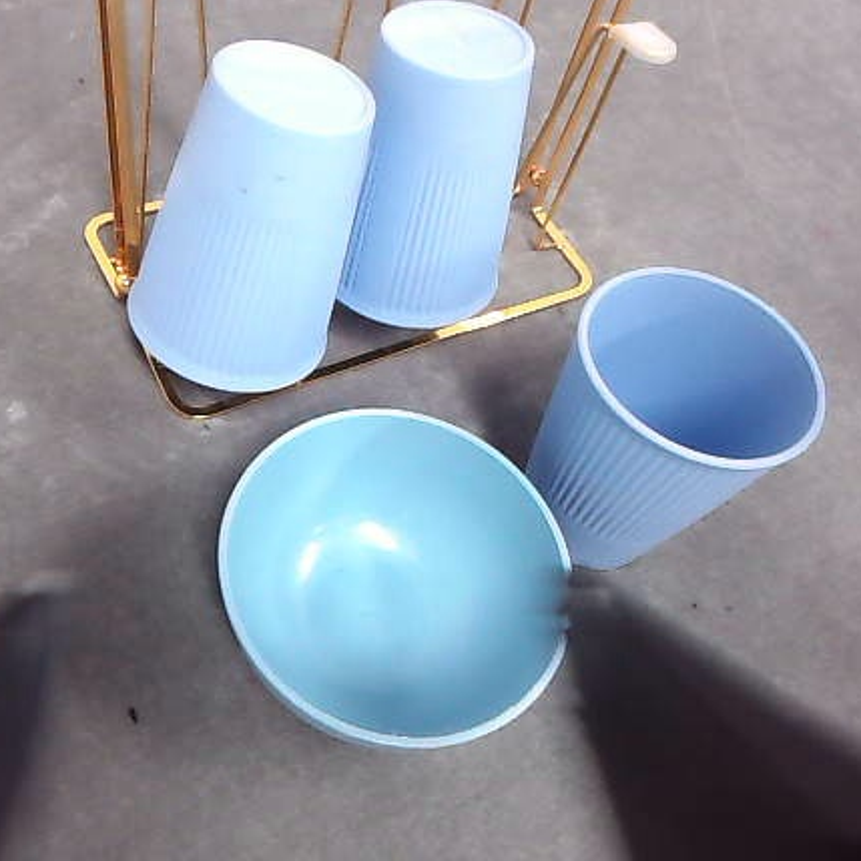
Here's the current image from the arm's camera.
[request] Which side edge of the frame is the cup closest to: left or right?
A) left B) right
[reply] B
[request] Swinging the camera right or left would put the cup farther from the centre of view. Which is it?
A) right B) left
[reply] B
